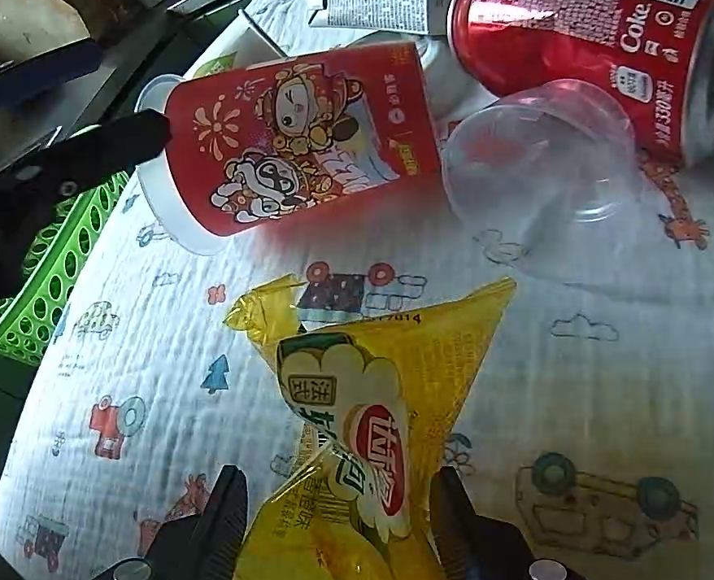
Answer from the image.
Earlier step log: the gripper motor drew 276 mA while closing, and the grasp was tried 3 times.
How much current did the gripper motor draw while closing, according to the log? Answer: The gripper motor drew 276 mA while closing.
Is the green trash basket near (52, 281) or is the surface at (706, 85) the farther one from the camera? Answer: The green trash basket near (52, 281)
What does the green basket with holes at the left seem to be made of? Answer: Molded plastic
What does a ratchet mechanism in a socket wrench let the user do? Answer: It lets the user turn a fastener in one direction while swinging the handle back freely without removing the socket.
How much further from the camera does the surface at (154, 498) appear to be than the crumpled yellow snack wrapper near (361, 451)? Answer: 8cm
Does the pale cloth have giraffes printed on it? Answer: Yes, giraffes are among the pictures printed on the cloth.
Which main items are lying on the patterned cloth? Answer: Yellow wrapper, red cartoon cup, clear cup, Coke can
